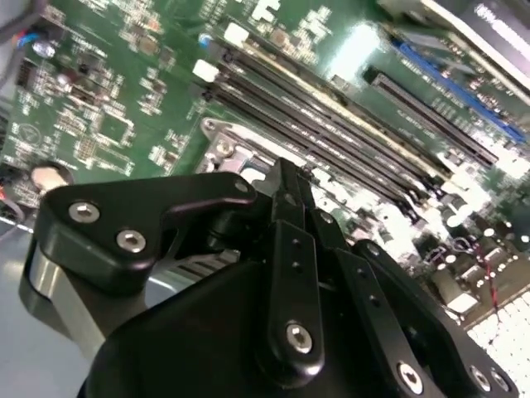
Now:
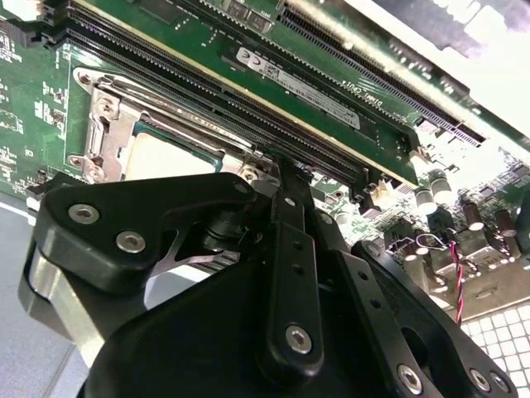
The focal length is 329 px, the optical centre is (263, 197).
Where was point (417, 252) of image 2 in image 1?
[446, 261]
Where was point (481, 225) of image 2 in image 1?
[492, 231]
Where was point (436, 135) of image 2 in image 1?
[457, 165]
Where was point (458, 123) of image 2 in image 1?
[477, 152]
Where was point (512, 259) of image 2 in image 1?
[515, 257]
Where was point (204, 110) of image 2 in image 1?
[302, 149]
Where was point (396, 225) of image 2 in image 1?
[427, 241]
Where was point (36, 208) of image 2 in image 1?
hidden
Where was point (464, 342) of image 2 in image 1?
on the gripper
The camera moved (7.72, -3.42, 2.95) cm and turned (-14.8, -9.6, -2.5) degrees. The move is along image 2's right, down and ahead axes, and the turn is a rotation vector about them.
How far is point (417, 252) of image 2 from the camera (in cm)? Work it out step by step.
In image 1: (446, 261)
Lens distortion: small
Without the rotation = (446, 261) rotated by (14.8, 9.6, 2.5) degrees = (520, 187)
Shift in x = 520 - 417 = 103 px
Pixels from centre = 520 - 263 = 257 px
Depth = (focal length · move right - pixels from centre · move ahead) / shift = (329 · 7.72 - 257 · 2.95) / 103 = (2539.88 - 758.15) / 103 = 1781.73 / 103 = 17.3 cm
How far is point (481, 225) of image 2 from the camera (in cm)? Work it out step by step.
In image 1: (492, 231)
Lens distortion: small
Without the rotation = (492, 231) rotated by (14.8, 9.6, 2.5) degrees = (586, 157)
Shift in x = 586 - 481 = 105 px
Pixels from centre = 586 - 263 = 323 px
Depth = (focal length · move right - pixels from centre · move ahead) / shift = (329 · 7.72 - 323 · 2.95) / 105 = (2539.88 - 952.85) / 105 = 1587.03 / 105 = 15.1 cm
